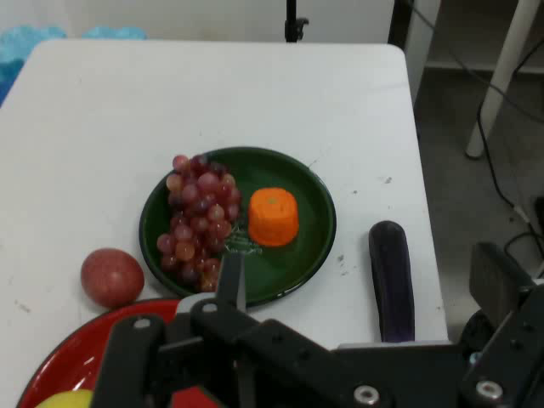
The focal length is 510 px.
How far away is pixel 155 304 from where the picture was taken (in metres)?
0.510

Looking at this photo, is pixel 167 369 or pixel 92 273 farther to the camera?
pixel 92 273

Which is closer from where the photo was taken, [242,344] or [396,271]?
[242,344]

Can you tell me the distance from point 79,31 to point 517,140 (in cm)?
123.6

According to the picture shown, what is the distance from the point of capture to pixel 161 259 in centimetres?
55.4

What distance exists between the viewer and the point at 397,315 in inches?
19.73

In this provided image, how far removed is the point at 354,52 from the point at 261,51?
14.8 cm

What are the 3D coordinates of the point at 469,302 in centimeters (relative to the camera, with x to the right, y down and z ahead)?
(46.4, 23.3, 122.1)

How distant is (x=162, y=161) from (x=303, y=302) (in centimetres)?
27.7

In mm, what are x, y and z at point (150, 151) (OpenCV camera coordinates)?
(-166, -70, 696)

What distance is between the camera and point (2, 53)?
0.960m

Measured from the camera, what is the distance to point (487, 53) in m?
1.679

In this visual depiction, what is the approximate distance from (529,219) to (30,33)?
49.23 inches

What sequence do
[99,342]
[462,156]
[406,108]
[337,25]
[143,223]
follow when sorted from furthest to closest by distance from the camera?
[462,156] → [337,25] → [406,108] → [143,223] → [99,342]

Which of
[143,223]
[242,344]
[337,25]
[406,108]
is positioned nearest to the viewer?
[242,344]

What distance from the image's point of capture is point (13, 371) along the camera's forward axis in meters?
0.510

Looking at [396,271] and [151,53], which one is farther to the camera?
[151,53]

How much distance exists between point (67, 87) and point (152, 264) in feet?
1.247

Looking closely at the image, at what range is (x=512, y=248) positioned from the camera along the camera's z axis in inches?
51.54

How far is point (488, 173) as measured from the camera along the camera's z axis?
1466 mm

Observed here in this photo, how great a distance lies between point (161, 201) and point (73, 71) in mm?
334

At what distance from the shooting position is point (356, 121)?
72.3cm

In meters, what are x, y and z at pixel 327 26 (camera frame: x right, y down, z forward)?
(0.126, -0.403, 1.179)
